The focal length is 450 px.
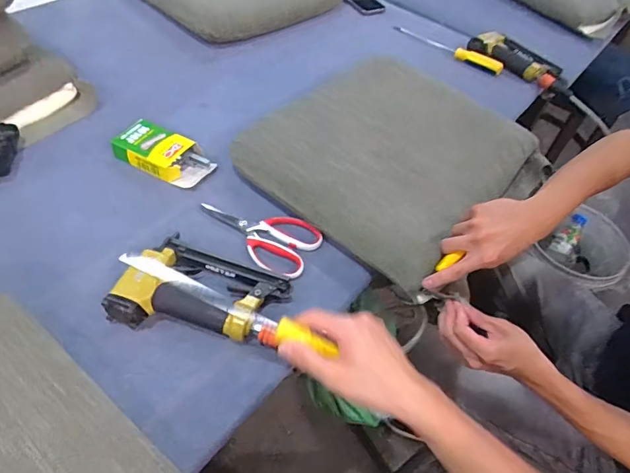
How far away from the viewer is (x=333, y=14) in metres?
1.11

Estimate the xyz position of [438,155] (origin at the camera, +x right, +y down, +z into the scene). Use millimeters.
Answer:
(202, -133, 732)

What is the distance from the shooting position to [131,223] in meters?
0.64

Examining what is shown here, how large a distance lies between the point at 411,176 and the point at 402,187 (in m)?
0.03

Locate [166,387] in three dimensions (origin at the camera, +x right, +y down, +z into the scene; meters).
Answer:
(-0.169, 0.172, 0.509)

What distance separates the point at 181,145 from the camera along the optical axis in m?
0.72

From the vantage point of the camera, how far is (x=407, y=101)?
2.682 ft

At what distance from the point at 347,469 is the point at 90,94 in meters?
1.06

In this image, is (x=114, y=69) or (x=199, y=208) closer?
(x=199, y=208)

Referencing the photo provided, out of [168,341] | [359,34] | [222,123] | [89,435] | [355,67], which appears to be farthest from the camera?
[359,34]

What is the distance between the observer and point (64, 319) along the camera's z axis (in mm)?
537

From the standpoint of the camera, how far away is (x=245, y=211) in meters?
0.68

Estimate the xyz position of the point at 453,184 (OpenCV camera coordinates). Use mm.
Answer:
(219, -82, 705)

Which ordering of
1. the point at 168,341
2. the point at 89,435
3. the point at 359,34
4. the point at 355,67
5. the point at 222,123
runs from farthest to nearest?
the point at 359,34
the point at 355,67
the point at 222,123
the point at 168,341
the point at 89,435

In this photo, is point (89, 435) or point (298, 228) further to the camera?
point (298, 228)

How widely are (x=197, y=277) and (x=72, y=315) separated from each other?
154 mm

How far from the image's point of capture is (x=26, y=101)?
0.77 meters

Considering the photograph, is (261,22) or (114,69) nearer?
(114,69)

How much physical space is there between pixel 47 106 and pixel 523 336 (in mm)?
843

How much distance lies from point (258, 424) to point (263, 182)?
0.78 meters

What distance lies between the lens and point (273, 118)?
74.5 centimetres

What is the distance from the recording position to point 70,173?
0.69m

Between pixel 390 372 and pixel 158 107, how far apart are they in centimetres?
66.4
